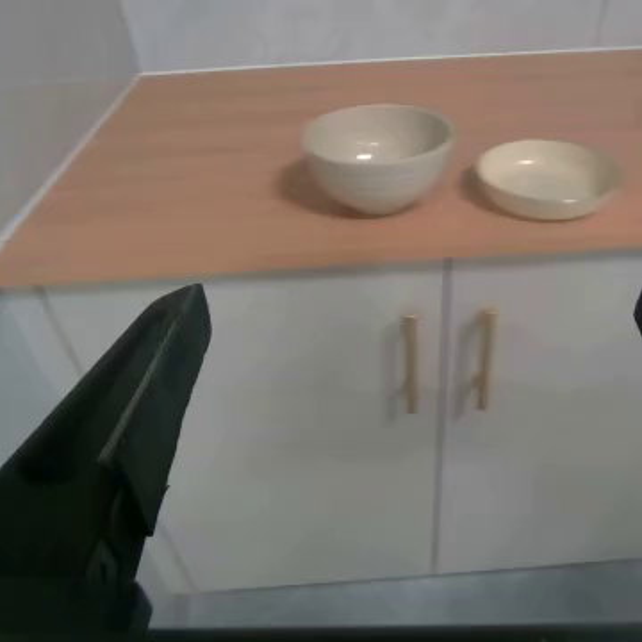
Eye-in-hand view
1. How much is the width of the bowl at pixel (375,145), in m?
0.121 metres
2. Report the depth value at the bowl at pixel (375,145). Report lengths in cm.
61.1 centimetres
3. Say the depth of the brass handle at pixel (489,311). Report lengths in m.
0.583 metres
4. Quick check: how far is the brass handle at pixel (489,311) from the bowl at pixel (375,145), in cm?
21.2 centimetres
